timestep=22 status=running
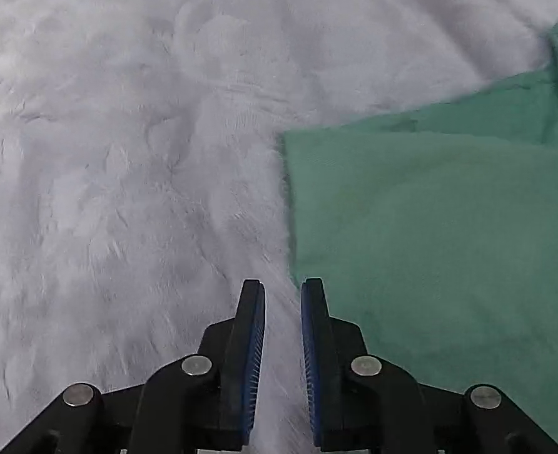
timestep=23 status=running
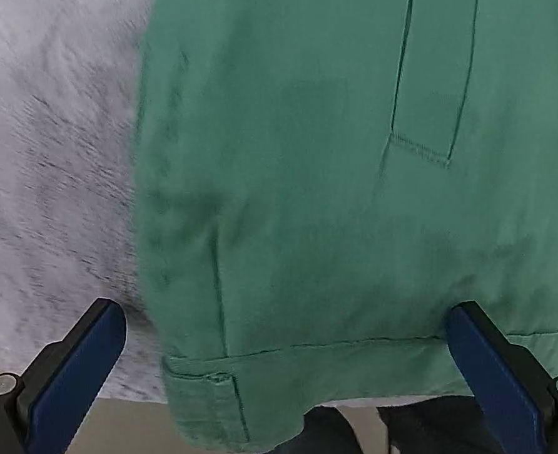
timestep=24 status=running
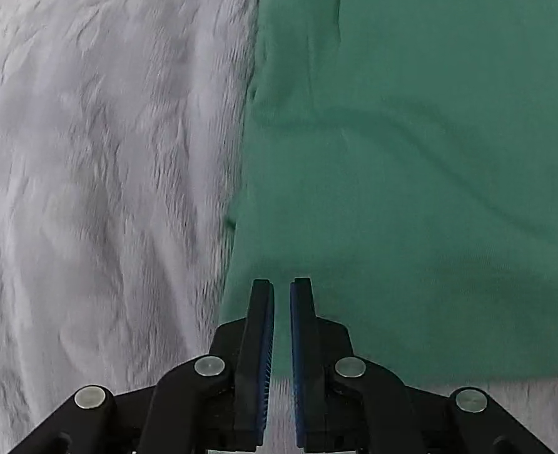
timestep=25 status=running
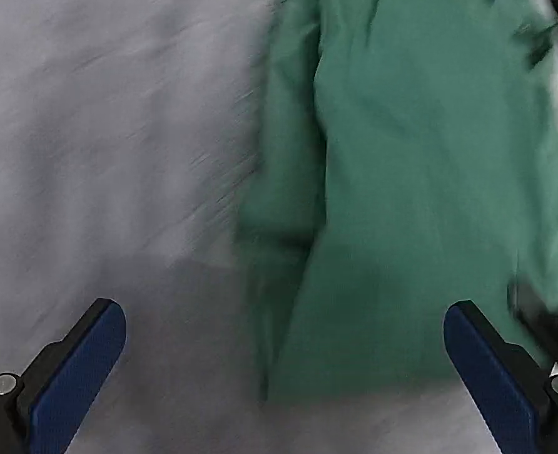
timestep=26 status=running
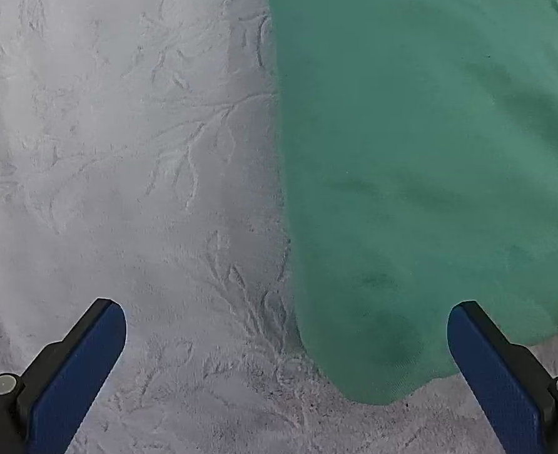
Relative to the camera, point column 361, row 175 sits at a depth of 5.5 inches.
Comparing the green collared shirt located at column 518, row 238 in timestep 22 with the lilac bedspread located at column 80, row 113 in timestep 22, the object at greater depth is the lilac bedspread.
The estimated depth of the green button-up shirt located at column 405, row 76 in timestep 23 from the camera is 4.1 inches.
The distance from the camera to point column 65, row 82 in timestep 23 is 4.1 inches.
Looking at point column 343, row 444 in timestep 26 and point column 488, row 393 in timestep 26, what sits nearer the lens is point column 488, row 393 in timestep 26.
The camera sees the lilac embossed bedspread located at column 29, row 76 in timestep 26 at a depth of 7.1 inches.
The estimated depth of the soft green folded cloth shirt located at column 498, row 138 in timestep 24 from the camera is 5.9 inches.
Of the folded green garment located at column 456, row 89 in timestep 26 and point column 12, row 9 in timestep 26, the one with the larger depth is point column 12, row 9 in timestep 26.
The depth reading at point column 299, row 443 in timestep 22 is 5.9 inches.
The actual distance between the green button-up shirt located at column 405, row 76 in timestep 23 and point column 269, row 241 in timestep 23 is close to 2.5 inches.
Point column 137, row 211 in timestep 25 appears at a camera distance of 5.5 inches.
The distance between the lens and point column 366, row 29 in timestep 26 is 5.4 inches.
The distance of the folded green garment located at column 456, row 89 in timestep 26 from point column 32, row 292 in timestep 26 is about 8.9 inches.
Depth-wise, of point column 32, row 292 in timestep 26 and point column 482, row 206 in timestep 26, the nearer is point column 482, row 206 in timestep 26.
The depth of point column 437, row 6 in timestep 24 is 6.1 inches.
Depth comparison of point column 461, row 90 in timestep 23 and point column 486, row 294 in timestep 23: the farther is point column 486, row 294 in timestep 23.
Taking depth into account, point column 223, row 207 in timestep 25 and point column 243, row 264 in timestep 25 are 1.0 inches apart.
